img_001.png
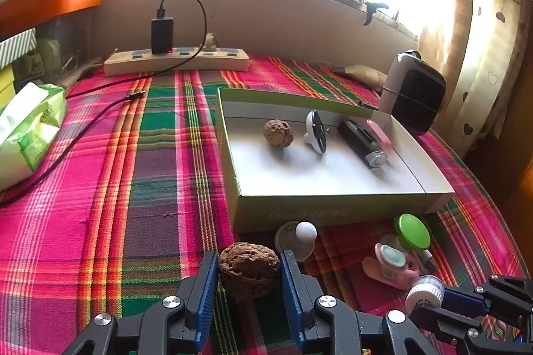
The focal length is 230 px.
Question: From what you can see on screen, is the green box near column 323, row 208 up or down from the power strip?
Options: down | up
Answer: down

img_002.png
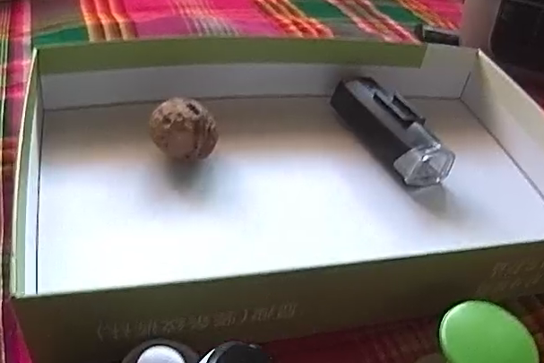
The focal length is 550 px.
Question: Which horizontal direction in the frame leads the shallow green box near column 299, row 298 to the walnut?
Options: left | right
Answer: left

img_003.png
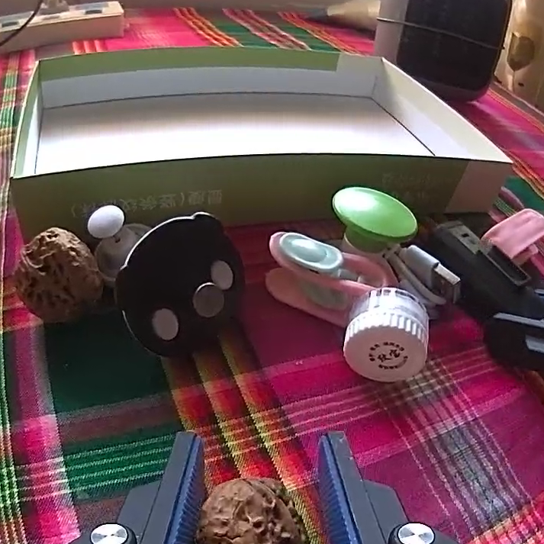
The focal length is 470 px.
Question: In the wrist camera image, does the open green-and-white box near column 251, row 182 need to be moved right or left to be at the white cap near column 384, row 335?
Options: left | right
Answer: right

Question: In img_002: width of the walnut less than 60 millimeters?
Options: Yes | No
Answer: Yes

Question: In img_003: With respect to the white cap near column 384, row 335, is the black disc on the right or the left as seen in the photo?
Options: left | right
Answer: left

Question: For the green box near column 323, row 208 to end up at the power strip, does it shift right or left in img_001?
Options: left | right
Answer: left

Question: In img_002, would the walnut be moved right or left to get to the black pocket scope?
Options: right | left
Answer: right

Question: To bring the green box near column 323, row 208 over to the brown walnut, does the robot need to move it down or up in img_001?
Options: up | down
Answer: down

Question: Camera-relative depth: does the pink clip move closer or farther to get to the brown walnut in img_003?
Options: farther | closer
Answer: closer

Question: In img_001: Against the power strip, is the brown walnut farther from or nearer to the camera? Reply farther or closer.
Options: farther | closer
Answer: closer

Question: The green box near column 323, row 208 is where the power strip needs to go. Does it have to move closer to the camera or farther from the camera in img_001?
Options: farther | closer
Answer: closer

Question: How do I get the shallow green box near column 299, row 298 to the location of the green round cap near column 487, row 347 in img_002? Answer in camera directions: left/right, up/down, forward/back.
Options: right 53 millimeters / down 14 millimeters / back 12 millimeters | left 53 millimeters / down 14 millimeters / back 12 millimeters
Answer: right 53 millimeters / down 14 millimeters / back 12 millimeters

